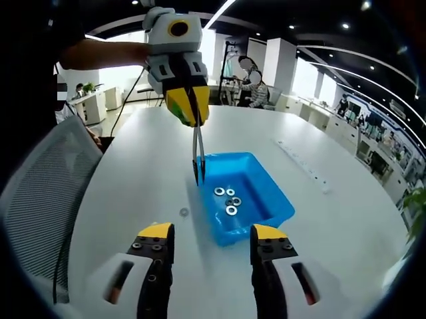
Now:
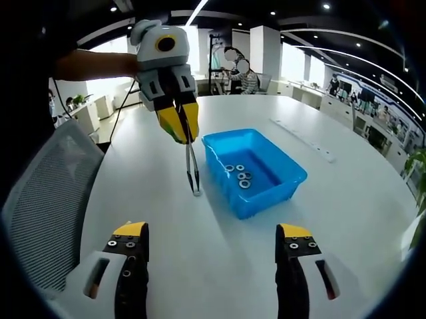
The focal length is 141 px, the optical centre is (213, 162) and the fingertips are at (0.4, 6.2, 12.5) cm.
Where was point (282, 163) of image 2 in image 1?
[272, 194]
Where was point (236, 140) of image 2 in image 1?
[231, 163]
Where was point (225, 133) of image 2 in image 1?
[221, 155]
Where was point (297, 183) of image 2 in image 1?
[283, 219]
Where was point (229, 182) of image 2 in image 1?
[216, 207]
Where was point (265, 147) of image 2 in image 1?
[259, 175]
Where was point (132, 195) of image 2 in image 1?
[123, 202]
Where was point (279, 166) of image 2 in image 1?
[269, 197]
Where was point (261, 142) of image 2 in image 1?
[256, 168]
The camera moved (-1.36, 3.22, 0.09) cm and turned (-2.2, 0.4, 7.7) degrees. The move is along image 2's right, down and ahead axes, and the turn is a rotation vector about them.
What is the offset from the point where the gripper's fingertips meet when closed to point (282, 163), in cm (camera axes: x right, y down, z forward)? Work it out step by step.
Same point in image 1: (272, 194)
Lens distortion: too large to triangulate
Depth by eye ≈ 22.7 cm
Right of the camera ≈ 12.1 cm
Down from the camera ≈ 0.1 cm
Offset = (right, down, depth) - fingertips = (12.1, 0.1, 22.7) - (0.4, 6.2, 12.5) = (11.7, -6.1, 10.2) cm
If I closed now, would that point be between the fingertips? no
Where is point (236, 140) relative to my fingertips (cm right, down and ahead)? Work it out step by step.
Same point in image 1: (231, 163)
Lens distortion: small
Corrected for the turn = (231, 163) rotated by (2.2, -0.4, -7.7) degrees = (230, 155)
Parallax in y = 155 - 140 = 15 px
Pixels from centre = 155 - 162 = -7 px
Depth = (focal length · move down - pixels from centre · move ahead) / parallax = (141 · 3.22 - (-7) · 0.09) / 15 = (454.02 - (-0.63)) / 15 = 454.65 / 15 = 30.3 cm
Right of the camera = (x - centre x) · depth / focal length = (236 - 213) · 30.3 / 141 = 4.9 cm
Down from the camera = (y - centre y) · depth / focal length = (140 - 162) · 30.3 / 141 = -4.7 cm
Offset = (right, down, depth) - fingertips = (4.9, -4.7, 30.3) - (0.4, 6.2, 12.5) = (4.5, -10.9, 17.8) cm
If I closed now, would that point be between the fingertips? no
